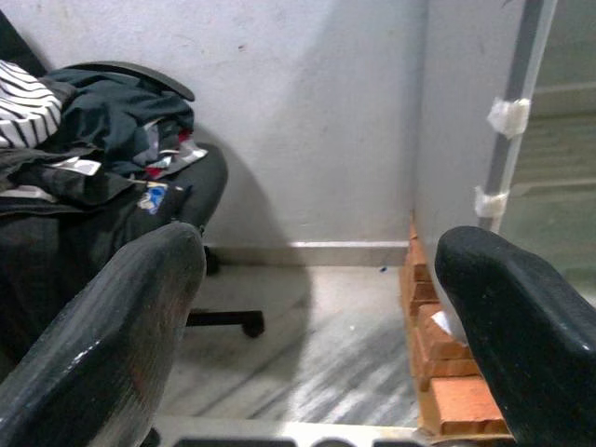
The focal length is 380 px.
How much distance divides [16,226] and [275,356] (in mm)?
660

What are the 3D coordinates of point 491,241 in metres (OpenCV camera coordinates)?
(0.042, 0.004, 0.082)

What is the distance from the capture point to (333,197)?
1.062 metres

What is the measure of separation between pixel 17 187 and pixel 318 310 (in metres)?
0.768

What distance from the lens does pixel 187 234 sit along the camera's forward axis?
9.2 cm

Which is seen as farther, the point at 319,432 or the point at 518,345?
the point at 319,432

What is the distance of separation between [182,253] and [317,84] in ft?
2.899

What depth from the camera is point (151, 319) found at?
2.71 inches

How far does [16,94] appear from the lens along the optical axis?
62.2 cm

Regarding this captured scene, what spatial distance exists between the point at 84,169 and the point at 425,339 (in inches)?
28.45

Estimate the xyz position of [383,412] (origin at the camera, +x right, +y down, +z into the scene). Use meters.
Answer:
(0.183, 0.411, 0.824)

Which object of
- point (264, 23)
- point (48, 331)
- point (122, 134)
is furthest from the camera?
point (264, 23)

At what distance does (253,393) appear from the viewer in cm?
89.1

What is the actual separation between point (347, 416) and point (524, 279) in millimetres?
865

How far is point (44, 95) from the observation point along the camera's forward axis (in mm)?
656

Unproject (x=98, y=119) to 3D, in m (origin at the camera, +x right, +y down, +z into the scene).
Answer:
(-0.376, -0.195, 0.702)

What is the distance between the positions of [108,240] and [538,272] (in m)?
0.603

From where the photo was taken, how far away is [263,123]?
0.966 m

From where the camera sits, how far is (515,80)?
0.417 m

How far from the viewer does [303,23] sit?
2.736 feet

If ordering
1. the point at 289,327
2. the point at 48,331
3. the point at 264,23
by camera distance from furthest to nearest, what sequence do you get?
1. the point at 289,327
2. the point at 264,23
3. the point at 48,331

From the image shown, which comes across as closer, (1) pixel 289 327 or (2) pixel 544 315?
(2) pixel 544 315

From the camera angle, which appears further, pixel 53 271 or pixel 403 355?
pixel 403 355
